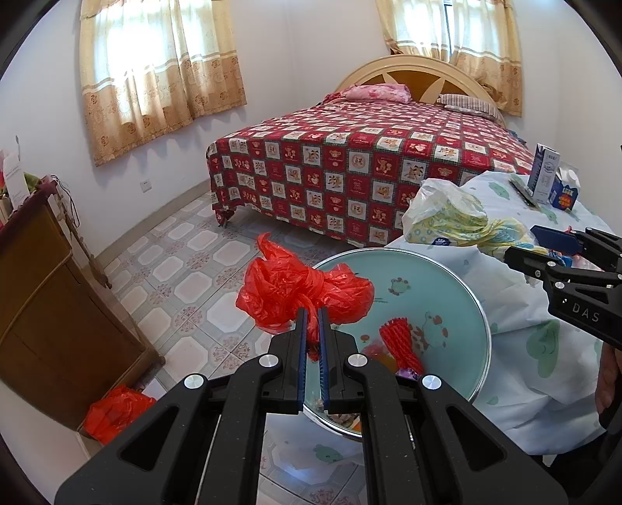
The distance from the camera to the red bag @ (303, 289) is 13.6 centimeters.
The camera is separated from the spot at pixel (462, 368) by 20.8 centimeters.
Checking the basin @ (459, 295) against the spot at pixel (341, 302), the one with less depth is the spot at pixel (341, 302).
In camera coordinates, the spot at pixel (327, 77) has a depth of 233.7 centimeters.
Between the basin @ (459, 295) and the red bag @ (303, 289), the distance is 20.7 centimeters.
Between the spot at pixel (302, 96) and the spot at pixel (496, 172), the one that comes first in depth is the spot at pixel (496, 172).
